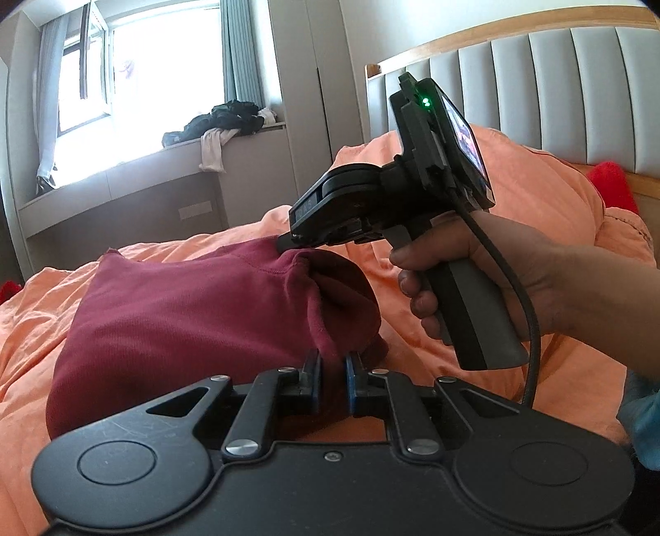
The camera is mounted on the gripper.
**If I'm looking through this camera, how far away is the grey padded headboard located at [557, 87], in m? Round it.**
0.6 m

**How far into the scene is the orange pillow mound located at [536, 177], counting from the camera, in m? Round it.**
0.4 m

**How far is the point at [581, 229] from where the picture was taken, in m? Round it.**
0.4 m

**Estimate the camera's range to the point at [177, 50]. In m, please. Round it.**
1.8 m

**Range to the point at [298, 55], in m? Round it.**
1.6 m

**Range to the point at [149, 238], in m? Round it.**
2.1 m

